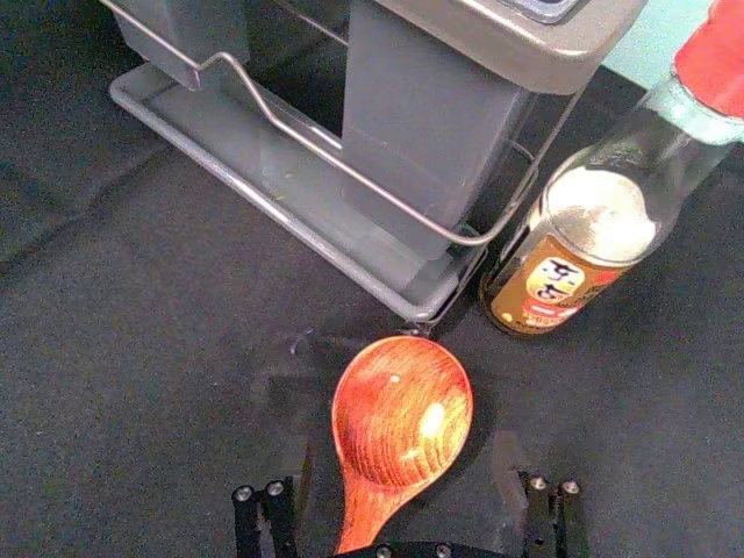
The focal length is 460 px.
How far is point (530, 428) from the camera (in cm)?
22.6
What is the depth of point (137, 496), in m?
0.195
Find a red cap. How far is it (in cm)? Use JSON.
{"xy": [709, 63], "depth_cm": 11.6}
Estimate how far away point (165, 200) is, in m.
0.257
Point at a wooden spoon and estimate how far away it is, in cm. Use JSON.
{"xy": [403, 395], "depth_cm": 20.0}
